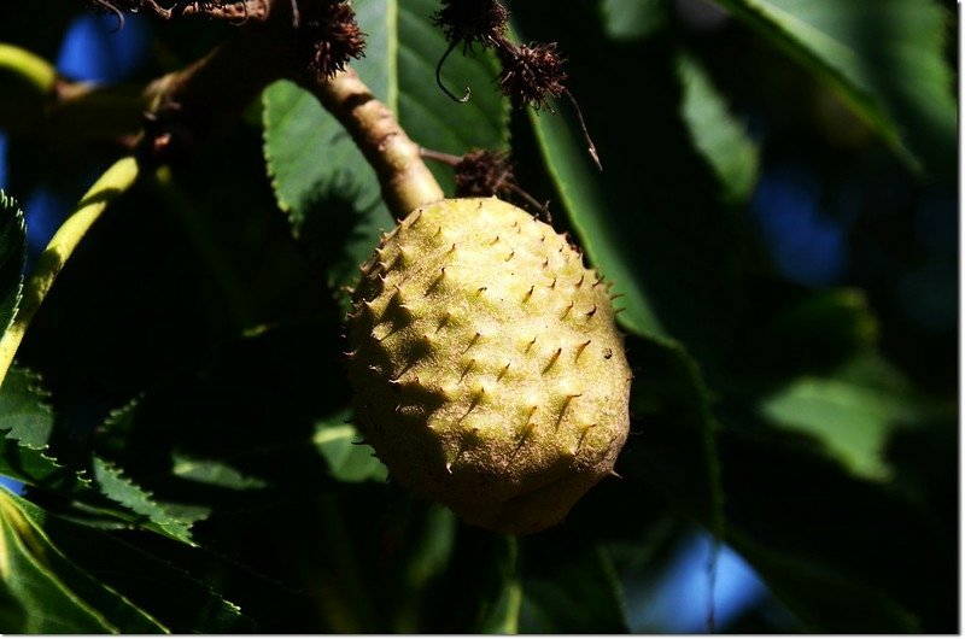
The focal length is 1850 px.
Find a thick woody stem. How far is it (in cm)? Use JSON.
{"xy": [379, 141], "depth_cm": 30.7}
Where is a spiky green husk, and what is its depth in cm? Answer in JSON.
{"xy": [489, 364], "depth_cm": 28.4}
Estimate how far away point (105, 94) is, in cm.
36.4
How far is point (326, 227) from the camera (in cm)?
33.2
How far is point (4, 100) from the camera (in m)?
0.368
